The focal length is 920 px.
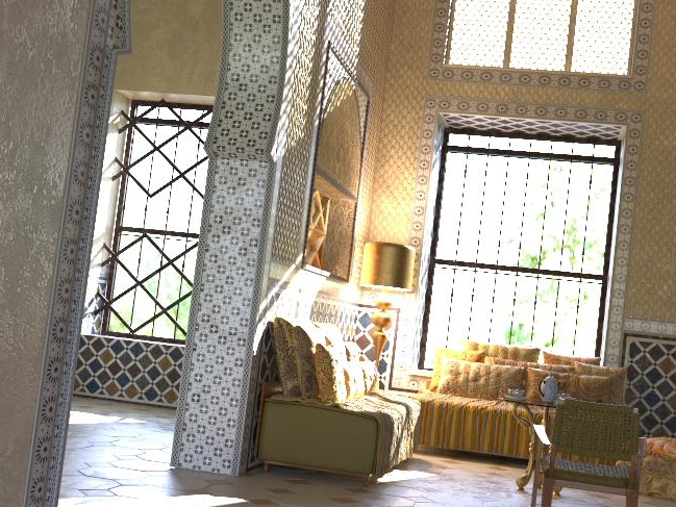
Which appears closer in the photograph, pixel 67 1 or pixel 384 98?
pixel 67 1

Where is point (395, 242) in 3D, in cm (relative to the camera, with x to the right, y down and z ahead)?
(87, -17, 1397)

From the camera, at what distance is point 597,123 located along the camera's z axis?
1347 cm

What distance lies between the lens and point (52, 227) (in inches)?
213

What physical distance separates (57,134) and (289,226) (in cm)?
473

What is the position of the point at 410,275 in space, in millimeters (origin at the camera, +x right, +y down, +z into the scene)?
(1032, 310, 12986)

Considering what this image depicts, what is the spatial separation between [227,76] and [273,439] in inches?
145

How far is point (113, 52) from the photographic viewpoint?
586cm

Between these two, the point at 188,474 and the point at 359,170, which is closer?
the point at 188,474

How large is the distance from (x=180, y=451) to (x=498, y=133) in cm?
797

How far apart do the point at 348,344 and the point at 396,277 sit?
68.1 inches

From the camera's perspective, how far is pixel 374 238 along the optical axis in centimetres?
1404

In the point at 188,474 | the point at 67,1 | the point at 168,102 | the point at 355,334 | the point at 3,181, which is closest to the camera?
the point at 3,181

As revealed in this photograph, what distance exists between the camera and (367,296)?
45.9 feet

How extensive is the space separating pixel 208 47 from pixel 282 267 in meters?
6.32

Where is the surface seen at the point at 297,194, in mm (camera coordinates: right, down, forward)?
(-440, -649, 10173)

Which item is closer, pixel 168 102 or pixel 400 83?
pixel 400 83

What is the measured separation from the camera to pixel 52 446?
5.62 metres

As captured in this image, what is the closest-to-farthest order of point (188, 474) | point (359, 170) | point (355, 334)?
point (188, 474) → point (359, 170) → point (355, 334)

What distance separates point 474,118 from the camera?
14.1m

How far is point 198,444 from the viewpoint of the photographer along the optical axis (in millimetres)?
9101

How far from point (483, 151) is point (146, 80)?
5.56m

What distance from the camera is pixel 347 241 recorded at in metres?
12.9
